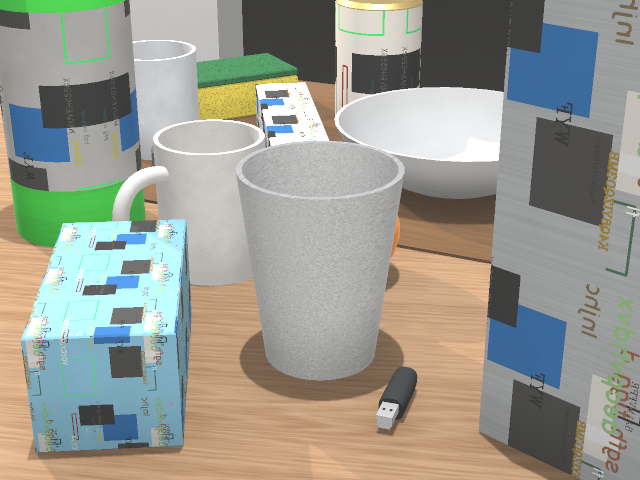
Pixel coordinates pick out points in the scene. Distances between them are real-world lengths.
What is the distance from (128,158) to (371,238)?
24.4 centimetres

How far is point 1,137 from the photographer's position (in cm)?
89.7

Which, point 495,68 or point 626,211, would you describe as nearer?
point 626,211

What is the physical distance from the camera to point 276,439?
493mm

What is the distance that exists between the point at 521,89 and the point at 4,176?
50.8 cm

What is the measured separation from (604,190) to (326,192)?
0.191m

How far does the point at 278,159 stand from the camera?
0.555m

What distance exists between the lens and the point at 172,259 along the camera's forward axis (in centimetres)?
53.2

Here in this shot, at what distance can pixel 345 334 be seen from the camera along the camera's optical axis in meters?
0.529

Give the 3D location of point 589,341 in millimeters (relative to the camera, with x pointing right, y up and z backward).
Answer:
(113, -43, -438)

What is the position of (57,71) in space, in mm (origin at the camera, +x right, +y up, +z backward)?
(-161, 103, -641)

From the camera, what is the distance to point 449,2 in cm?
447.0

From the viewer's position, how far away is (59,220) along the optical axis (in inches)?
26.85

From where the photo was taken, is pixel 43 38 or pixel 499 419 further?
pixel 43 38

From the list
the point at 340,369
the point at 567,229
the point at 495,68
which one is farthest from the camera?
the point at 495,68

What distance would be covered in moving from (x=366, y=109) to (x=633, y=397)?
44.6 centimetres

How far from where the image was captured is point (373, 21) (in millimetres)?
861
